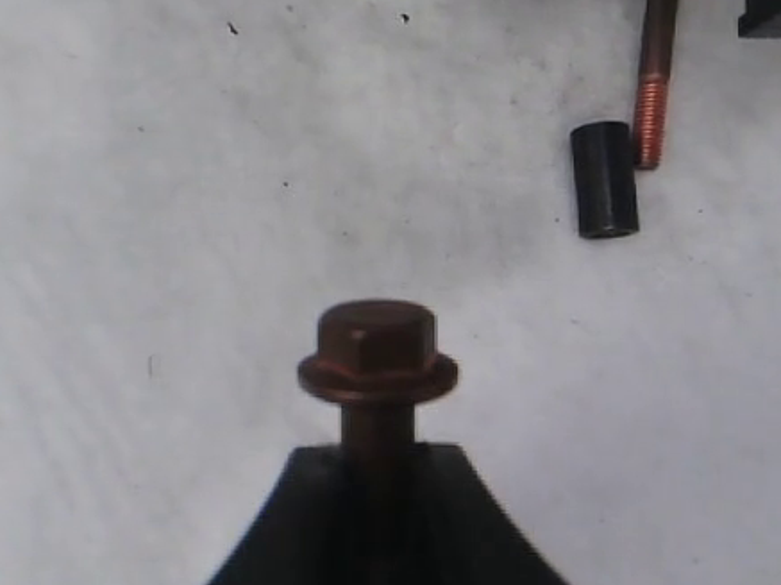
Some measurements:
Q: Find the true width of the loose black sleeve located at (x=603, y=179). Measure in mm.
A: 17 millimeters
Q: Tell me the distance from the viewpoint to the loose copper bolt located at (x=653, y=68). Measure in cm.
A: 28 centimeters
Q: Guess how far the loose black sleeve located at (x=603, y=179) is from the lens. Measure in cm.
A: 26 centimeters
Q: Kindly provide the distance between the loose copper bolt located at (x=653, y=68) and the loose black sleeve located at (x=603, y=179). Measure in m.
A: 0.04 meters
